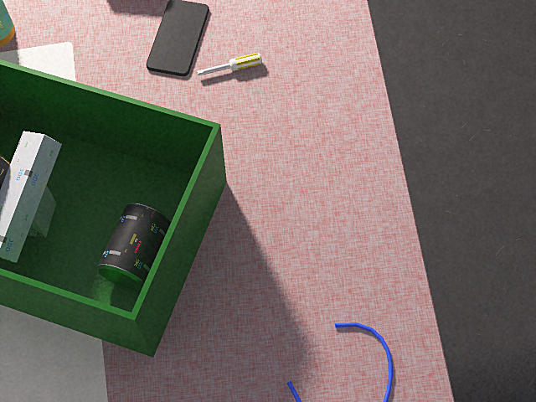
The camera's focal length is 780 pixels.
- farther target (the can at pixel (134, 245), the phone at pixel (177, 38)): the phone
- depth of the screwdriver at pixel (235, 64): 1.32 meters
- the spot at (249, 18) range from camera: 1.38 meters
- range the phone at pixel (177, 38) to the spot at (51, 278): 0.47 meters
